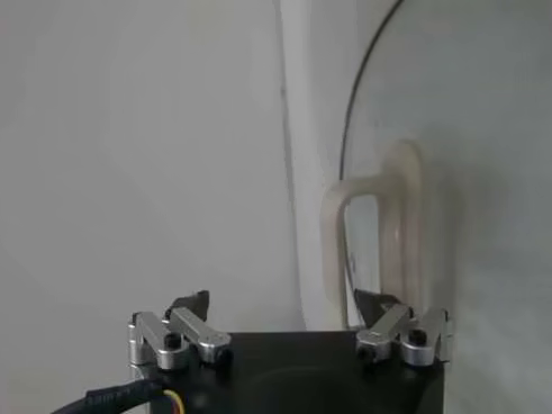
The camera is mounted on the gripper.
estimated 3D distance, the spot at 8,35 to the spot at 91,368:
45.2 centimetres.
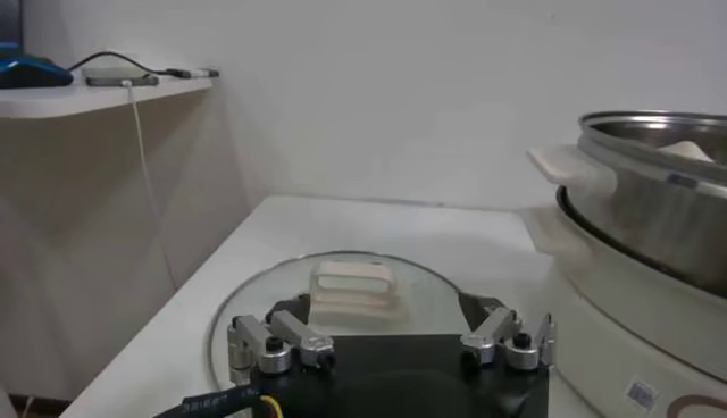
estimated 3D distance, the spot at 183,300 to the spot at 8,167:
66.2 centimetres.
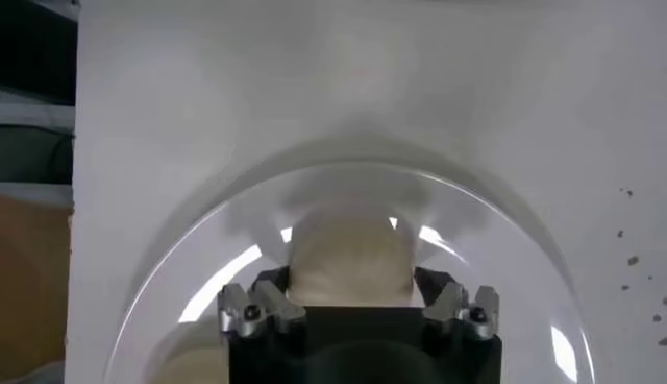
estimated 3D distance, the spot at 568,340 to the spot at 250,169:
25.0 centimetres.
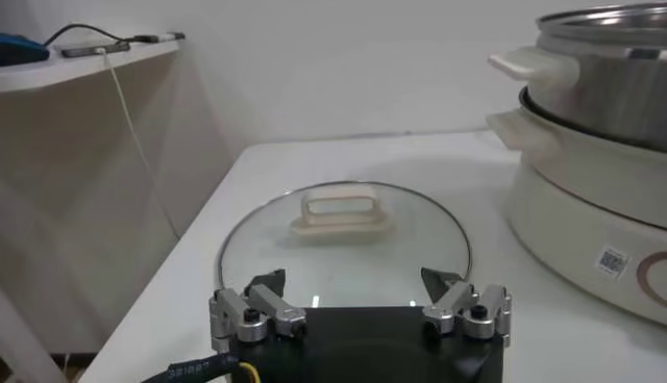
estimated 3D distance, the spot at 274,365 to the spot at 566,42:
30.2 centimetres.
